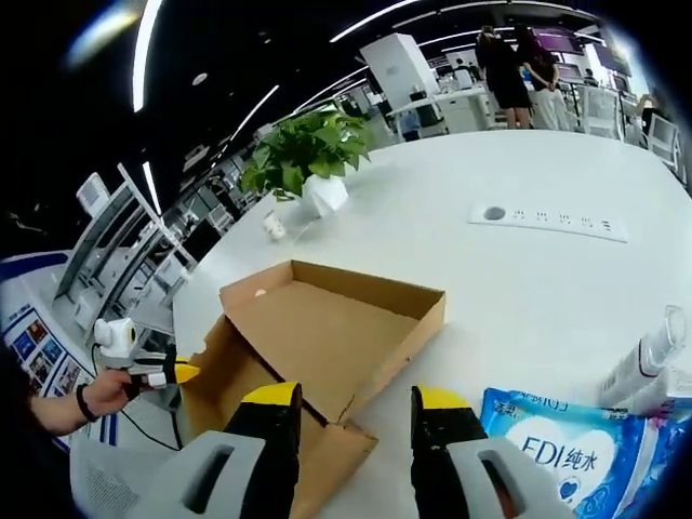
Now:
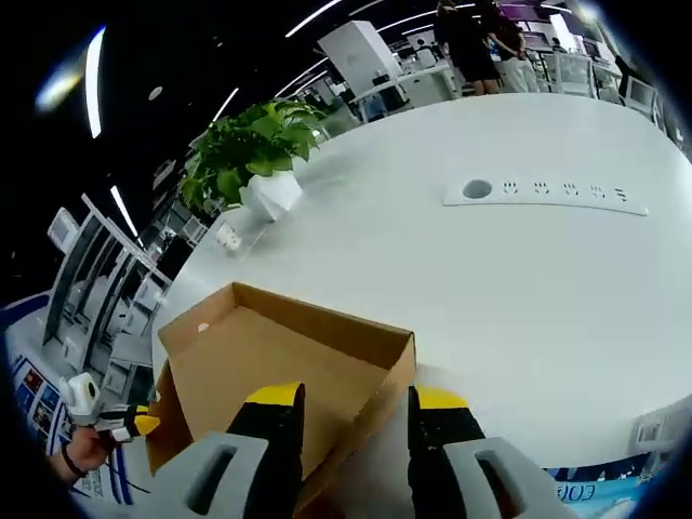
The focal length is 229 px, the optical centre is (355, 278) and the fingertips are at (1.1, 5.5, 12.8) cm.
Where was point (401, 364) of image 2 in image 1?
[431, 314]
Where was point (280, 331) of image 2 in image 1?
[331, 297]
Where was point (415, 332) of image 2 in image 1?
[446, 292]
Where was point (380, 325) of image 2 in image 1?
[418, 286]
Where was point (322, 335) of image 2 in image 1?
[369, 297]
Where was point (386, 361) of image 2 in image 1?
[419, 313]
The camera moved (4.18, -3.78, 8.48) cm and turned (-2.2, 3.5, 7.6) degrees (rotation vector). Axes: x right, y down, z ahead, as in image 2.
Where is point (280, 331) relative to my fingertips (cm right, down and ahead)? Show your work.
Same point in image 1: (331, 297)
Lens distortion: too large to triangulate
Estimated depth: about 24.1 cm
Right of the camera: about -8.3 cm
Down from the camera: about 5.9 cm
Offset = (right, down, depth) - fingertips = (-8.3, 5.9, 24.1) - (1.1, 5.5, 12.8) = (-9.4, 0.4, 11.3) cm
Is that point where the fingertips would close? no
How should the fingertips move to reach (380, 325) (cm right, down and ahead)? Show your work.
Same point in image 1: (418, 286)
Lens distortion: small
With the camera's turn undone = (418, 286) rotated by (2.2, -3.5, -7.6) degrees = (403, 270)
Shift in y = 270 - 325 = -55 px
Pixels from centre = 270 - 278 = -8 px
Depth = (focal length * move down - pixels from centre * move ahead) / shift = (229 * (-3.78) - (-8) * 8.48) / (-55) = (-865.62 - (-67.84)) / (-55) = -797.78 / (-55) = 14.5 cm
Right of the camera = (x - centre x) * depth / focal length = (380 - 355) * 14.5 / 229 = 1.6 cm
Down from the camera = (y - centre y) * depth / focal length = (325 - 278) * 14.5 / 229 = 3.0 cm
Offset = (right, down, depth) - fingertips = (1.6, 3.0, 14.5) - (1.1, 5.5, 12.8) = (0.5, -2.5, 1.7) cm
Is that point where the fingertips would close? no
